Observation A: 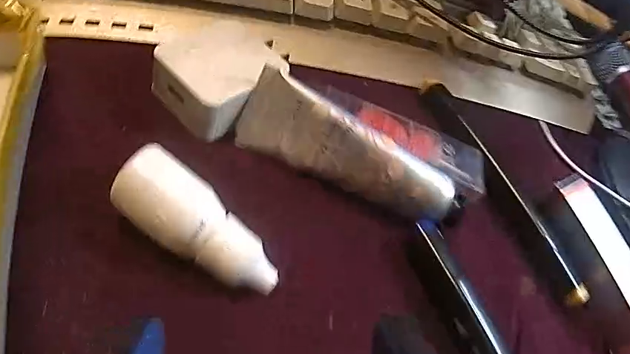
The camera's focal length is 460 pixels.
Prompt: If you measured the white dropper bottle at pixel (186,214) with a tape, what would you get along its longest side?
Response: The physical length of the white dropper bottle at pixel (186,214) comes to roughly 6.7 cm.

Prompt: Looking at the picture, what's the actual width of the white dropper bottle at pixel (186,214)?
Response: A grasp on the white dropper bottle at pixel (186,214) requires a jaw opening of about 2.4 cm.

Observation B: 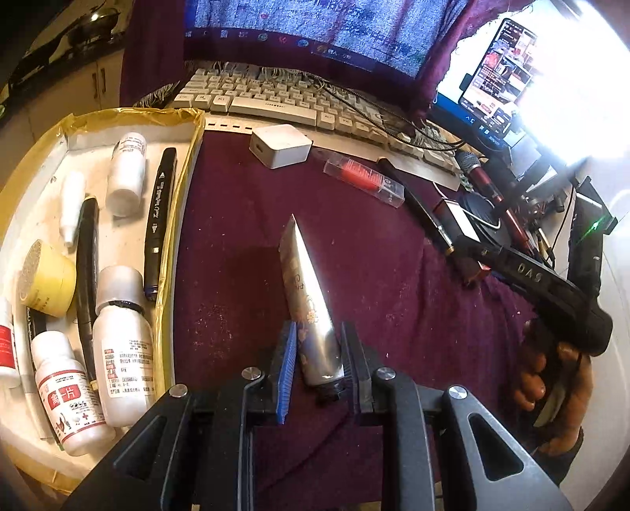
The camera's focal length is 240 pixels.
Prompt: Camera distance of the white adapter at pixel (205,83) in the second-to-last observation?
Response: The distance from the camera to the white adapter at pixel (205,83) in the second-to-last observation comes out to 18.1 cm.

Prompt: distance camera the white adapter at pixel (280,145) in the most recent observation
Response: The white adapter at pixel (280,145) in the most recent observation has a depth from the camera of 19.8 cm.

